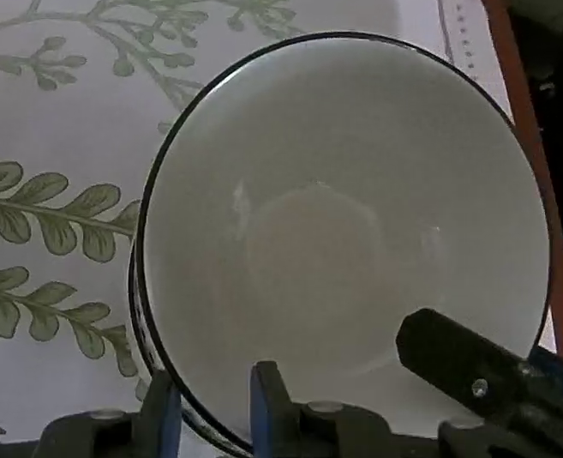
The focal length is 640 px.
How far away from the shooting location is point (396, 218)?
0.20 metres

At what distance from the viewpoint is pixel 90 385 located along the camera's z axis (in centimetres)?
23.6

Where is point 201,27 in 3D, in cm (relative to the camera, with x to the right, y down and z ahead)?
(-4.0, -10.4, 31.7)

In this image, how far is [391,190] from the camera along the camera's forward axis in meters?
0.20

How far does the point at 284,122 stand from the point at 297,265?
1.70 inches

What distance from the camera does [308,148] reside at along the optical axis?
190 millimetres

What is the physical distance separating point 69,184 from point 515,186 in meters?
0.17

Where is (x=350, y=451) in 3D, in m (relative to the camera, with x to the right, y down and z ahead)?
(0.010, 0.032, 0.088)

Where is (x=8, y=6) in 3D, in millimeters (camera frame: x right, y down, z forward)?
(-126, -105, 267)

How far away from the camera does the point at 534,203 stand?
0.581ft

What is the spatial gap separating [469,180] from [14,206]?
0.17 m

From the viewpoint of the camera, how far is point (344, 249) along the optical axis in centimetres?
19.8

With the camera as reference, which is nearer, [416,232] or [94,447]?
[94,447]

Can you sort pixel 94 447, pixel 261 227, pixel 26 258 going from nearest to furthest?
pixel 94 447 → pixel 261 227 → pixel 26 258

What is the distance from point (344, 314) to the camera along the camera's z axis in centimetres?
19.5

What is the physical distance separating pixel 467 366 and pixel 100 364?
5.63 inches

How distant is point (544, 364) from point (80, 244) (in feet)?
0.59

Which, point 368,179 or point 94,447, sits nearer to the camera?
point 94,447

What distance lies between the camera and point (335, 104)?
0.18 meters

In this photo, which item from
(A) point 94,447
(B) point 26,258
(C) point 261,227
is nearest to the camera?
(A) point 94,447

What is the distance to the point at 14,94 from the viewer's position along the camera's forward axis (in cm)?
25.6

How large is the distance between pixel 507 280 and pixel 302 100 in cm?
8.0
